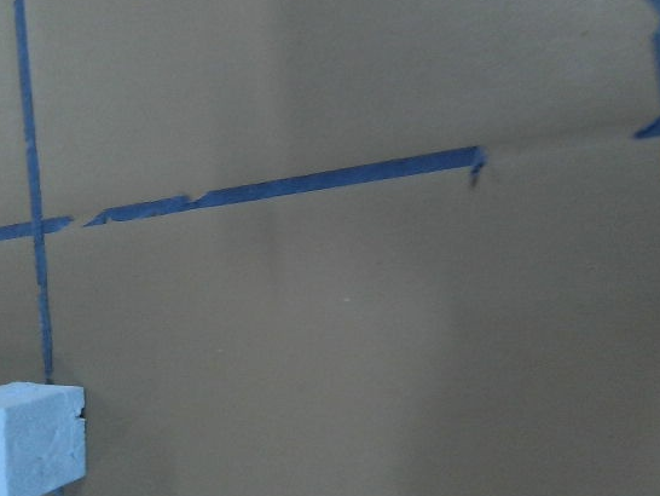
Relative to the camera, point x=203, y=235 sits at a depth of 35.1 centimeters.
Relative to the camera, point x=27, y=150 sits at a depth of 40.0 centimeters.
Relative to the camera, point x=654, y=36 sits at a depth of 27.3 centimeters.
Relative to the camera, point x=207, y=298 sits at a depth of 34.8 centimeters.
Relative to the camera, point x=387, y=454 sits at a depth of 30.7 centimeters.
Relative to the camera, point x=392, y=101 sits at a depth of 31.4 centimeters.
